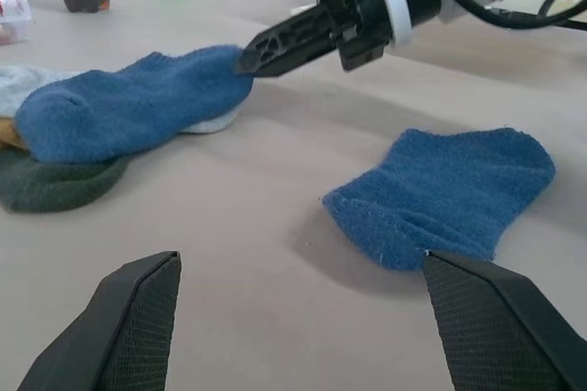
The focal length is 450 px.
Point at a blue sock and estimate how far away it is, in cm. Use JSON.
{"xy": [98, 115], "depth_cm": 27.3}
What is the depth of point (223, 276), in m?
0.197
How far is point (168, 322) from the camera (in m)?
0.093
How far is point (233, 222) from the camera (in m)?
0.229
